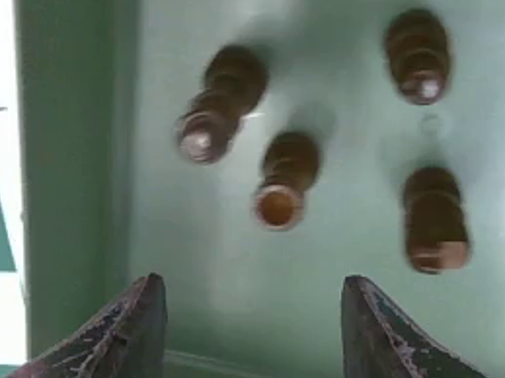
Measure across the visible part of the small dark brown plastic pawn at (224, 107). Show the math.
True size ≈ 1.1 cm
Endpoints: (199, 94), (243, 117)
Size in the image = √((243 - 199)² + (117 - 94)²) = 50 px
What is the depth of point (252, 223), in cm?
22.7
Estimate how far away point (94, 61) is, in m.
0.195
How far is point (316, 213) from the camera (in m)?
0.223
